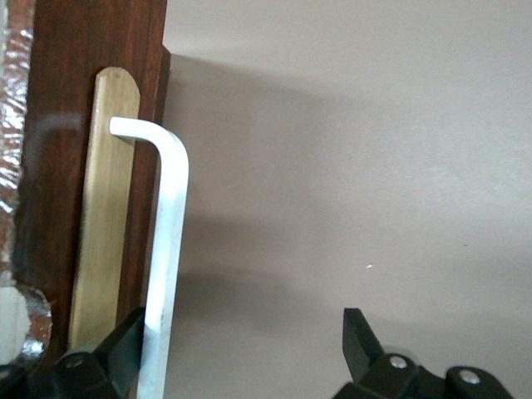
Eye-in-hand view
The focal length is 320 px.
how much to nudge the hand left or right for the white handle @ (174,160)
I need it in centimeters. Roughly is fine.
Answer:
left 3 centimeters
